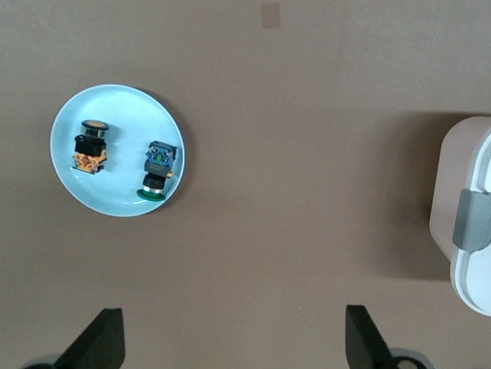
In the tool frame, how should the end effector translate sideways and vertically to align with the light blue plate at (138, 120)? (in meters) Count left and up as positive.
(+0.16, +0.10)
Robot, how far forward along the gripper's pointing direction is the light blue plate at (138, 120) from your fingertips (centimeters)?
37
